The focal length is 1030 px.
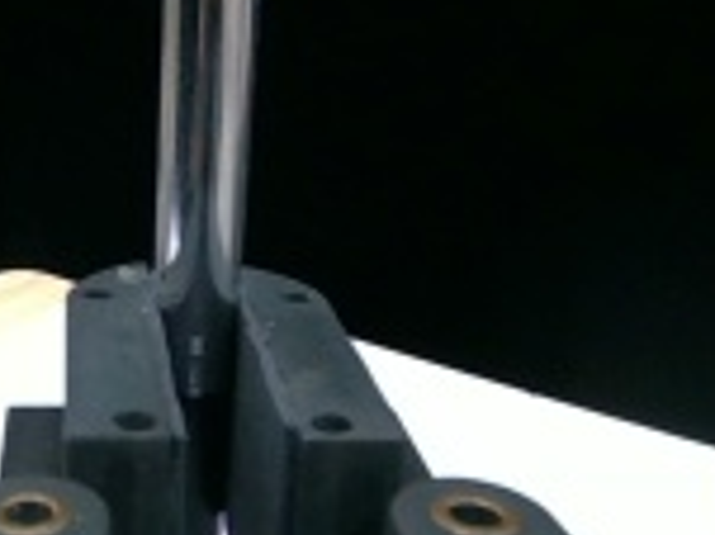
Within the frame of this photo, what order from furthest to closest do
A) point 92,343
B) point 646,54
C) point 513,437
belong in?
point 646,54 → point 513,437 → point 92,343

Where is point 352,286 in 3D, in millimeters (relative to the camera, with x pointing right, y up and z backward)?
(-12, -23, -1276)

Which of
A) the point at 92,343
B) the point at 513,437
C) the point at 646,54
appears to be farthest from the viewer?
the point at 646,54

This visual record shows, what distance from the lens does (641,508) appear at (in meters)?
0.489

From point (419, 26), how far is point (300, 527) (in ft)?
3.675

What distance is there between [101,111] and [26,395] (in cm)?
89.2

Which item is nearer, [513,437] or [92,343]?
[92,343]

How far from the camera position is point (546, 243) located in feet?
3.877

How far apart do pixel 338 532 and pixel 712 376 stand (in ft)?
3.744

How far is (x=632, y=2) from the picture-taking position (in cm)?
109.1

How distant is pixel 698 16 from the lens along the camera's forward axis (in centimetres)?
107.9

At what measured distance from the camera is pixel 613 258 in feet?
3.813

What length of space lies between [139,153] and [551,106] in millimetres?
505

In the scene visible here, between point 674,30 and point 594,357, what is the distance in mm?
345

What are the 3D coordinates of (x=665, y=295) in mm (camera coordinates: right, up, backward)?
(302, -30, -1154)

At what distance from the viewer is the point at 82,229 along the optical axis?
138.5 cm

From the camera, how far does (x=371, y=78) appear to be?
1192 millimetres

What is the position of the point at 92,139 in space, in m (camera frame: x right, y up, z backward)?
(-0.351, 0.171, -1.334)

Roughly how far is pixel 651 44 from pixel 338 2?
12.64 inches

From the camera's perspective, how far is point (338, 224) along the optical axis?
1.258 m

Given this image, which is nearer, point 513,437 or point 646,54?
point 513,437

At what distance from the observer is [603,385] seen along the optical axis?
120.4cm
